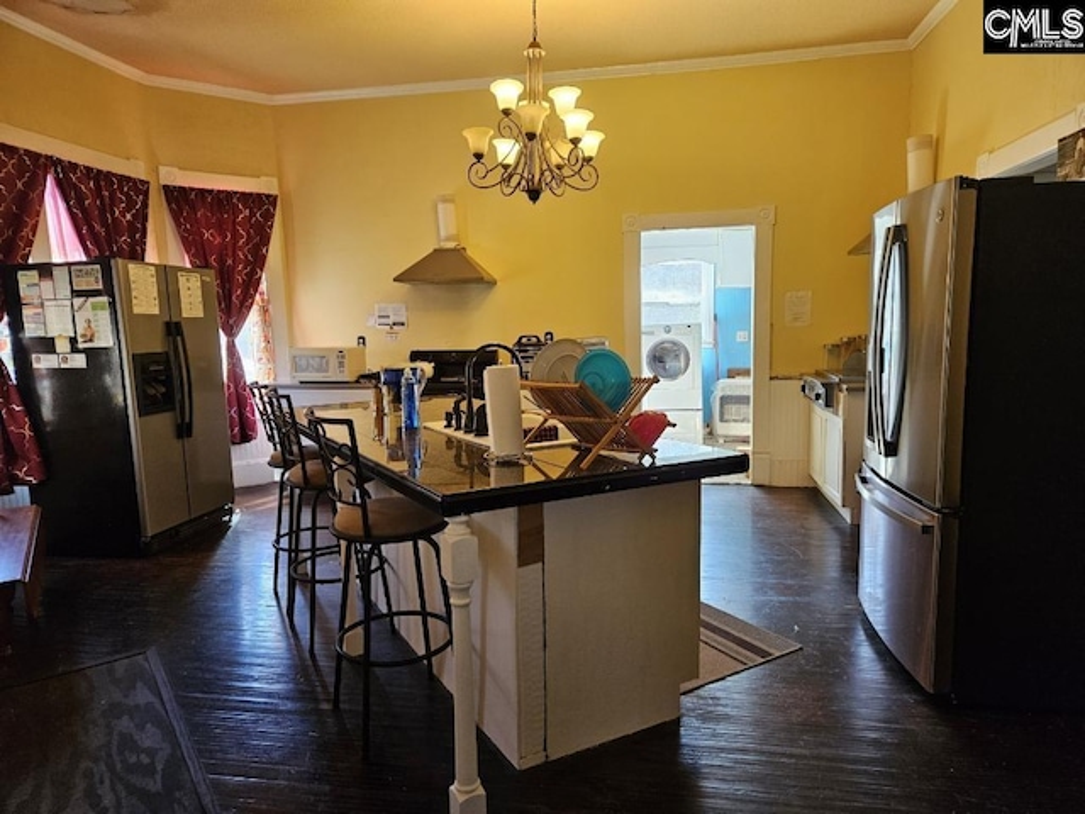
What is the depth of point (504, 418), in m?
2.035
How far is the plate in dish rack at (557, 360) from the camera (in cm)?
220.7
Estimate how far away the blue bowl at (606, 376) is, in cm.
207.4
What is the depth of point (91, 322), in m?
3.865
